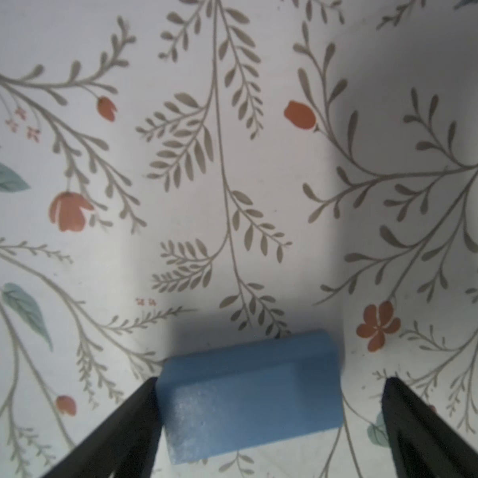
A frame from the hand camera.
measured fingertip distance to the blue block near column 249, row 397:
11 mm
